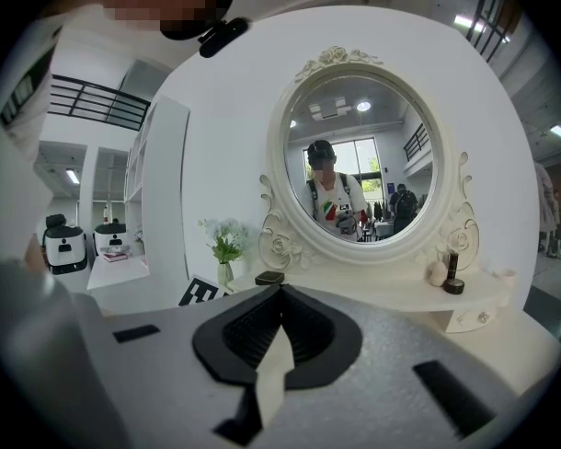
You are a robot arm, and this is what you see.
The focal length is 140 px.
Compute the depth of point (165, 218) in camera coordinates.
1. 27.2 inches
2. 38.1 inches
1
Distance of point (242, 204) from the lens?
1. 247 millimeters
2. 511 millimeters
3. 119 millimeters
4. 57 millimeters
2
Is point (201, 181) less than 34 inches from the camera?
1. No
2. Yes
2
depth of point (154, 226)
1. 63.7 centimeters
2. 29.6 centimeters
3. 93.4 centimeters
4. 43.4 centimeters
1
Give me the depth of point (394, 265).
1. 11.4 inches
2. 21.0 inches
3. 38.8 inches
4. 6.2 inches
1
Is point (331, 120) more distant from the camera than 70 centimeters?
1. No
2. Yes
1
